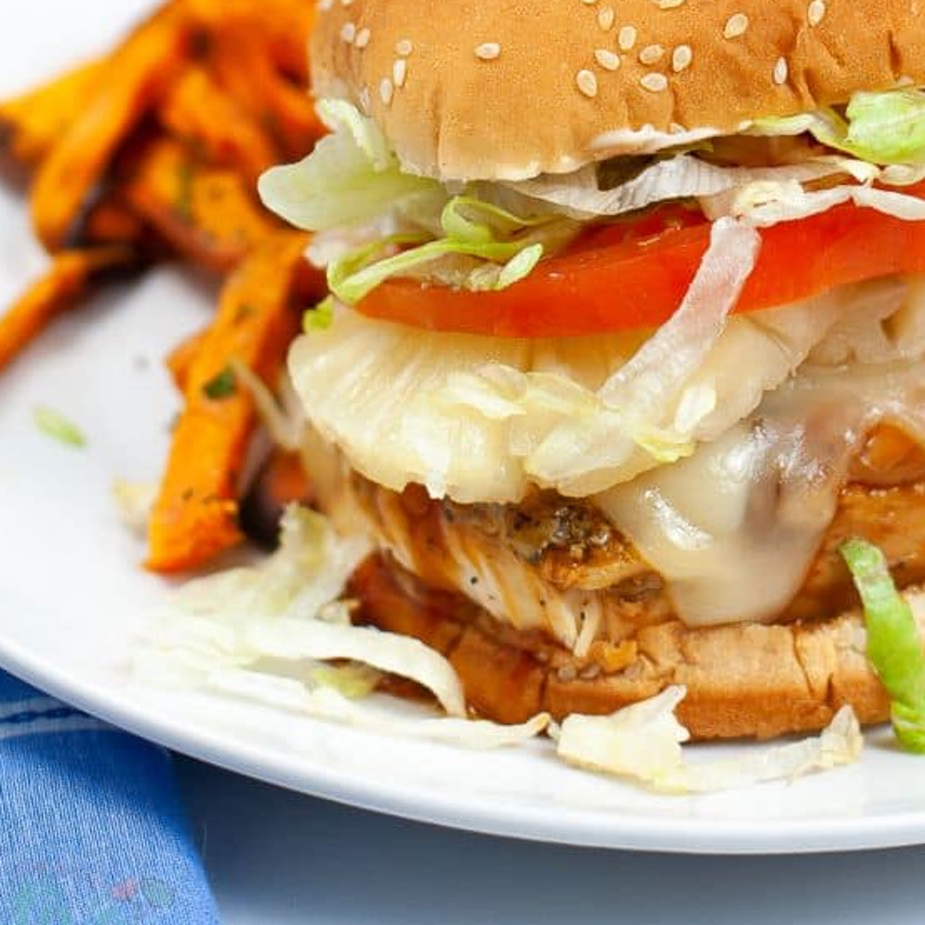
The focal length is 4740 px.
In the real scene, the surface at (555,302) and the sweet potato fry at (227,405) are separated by six centimetres, point to point.
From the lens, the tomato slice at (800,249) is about fifty-nine centimetres away.
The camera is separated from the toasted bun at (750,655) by fifty-nine centimetres.
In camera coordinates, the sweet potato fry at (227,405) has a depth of sixty-three centimetres.
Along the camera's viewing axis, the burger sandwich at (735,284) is fifty-eight centimetres out.
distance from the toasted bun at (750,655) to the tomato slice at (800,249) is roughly five centimetres
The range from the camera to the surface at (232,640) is fifty-nine centimetres.
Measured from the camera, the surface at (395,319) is sixty centimetres away.
